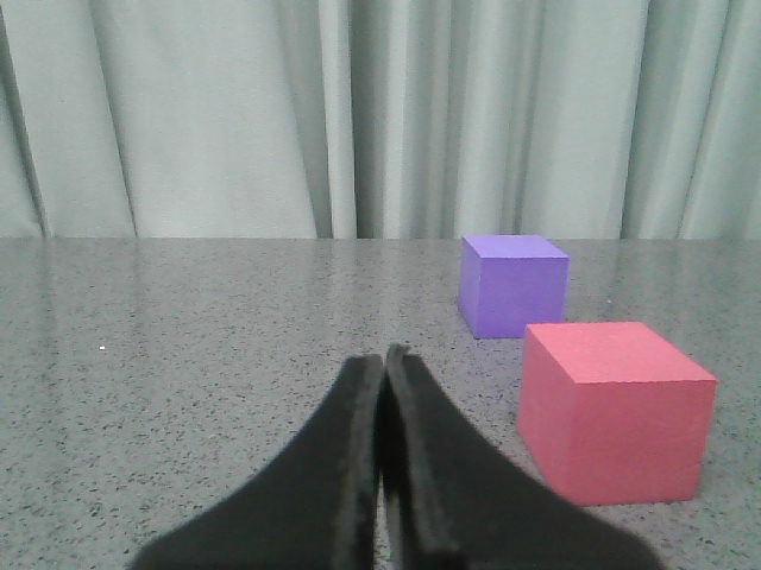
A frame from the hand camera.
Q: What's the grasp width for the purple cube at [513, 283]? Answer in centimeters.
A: 8.0cm wide.
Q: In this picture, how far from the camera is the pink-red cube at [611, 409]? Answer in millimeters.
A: 236mm or so.
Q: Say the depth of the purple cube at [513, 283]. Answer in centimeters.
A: About 39.8cm.
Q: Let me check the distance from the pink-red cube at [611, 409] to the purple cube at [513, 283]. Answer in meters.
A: Estimated: 0.168m.
